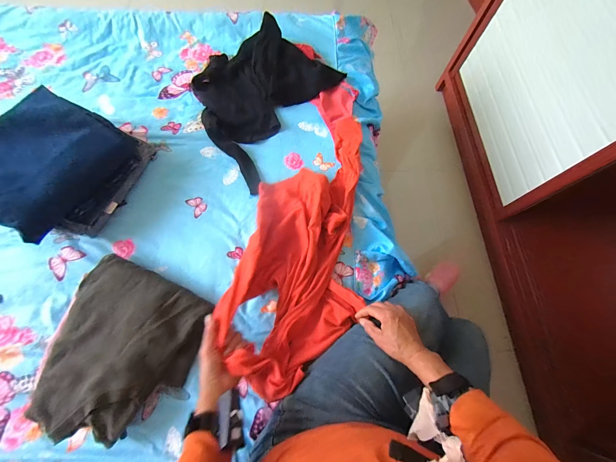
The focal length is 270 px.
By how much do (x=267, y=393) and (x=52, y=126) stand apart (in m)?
0.69

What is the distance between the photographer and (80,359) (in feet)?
1.56

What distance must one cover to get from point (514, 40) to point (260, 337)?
137.2 cm

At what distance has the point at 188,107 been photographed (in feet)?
2.48

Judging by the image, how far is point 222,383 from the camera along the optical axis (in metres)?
0.44

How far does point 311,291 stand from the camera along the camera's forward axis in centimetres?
55.8

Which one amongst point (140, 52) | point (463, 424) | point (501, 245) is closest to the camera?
point (463, 424)

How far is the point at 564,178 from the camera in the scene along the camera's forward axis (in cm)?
86.0

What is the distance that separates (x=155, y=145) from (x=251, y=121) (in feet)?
0.87

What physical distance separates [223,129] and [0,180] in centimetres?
46.0

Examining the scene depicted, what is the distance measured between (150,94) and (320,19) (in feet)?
1.93

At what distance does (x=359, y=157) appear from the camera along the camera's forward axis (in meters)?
0.67

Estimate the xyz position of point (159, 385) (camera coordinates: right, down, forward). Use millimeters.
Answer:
(-274, 284, 489)

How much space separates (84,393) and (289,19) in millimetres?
1109

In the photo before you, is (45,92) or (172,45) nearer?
(45,92)

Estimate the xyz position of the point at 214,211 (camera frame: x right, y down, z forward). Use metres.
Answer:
(-0.229, -0.049, 0.652)

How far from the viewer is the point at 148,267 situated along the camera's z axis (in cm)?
60.5

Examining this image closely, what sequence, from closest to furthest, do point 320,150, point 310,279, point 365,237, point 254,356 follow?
point 254,356
point 310,279
point 365,237
point 320,150

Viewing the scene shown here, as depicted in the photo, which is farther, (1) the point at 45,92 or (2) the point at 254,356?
(1) the point at 45,92

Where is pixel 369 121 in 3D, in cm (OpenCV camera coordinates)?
(17.8, -31.6, 76.6)

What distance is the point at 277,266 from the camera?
552 millimetres

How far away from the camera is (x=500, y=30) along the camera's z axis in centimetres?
107.5

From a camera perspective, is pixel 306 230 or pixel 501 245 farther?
pixel 501 245
